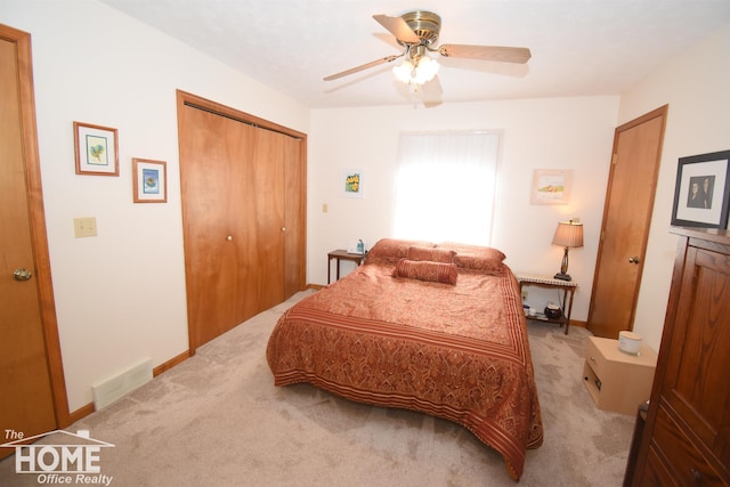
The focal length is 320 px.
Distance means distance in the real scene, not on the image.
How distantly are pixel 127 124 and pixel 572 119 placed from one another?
3951mm

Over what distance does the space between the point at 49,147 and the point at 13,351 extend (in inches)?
42.2

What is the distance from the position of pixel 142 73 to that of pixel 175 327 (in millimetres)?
1864

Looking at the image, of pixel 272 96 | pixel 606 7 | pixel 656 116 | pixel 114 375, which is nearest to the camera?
pixel 606 7

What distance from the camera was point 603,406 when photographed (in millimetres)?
2152

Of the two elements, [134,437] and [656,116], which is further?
[656,116]

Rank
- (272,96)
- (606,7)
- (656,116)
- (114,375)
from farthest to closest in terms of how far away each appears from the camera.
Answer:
(272,96) > (656,116) > (114,375) > (606,7)

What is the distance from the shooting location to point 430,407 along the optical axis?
1.85 m

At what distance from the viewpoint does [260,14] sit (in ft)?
6.39

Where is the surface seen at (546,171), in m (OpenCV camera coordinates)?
(1.97, -0.78, 3.44)

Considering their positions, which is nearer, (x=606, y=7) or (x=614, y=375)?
(x=606, y=7)

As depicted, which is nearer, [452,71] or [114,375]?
[114,375]

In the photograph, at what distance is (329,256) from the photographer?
160 inches

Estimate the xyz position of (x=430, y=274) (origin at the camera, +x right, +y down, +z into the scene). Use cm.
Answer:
(61, 29, 294)

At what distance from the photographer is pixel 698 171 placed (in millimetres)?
2002

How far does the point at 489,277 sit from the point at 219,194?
267 cm

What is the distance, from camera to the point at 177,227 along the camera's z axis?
2494 millimetres

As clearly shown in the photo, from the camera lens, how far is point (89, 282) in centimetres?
194

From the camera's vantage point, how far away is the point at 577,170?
3355 mm

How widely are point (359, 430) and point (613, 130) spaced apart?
144 inches

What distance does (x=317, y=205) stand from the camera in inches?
172

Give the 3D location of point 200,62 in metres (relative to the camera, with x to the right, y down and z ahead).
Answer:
(-1.32, -1.45, 2.53)

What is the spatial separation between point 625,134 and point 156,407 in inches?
175
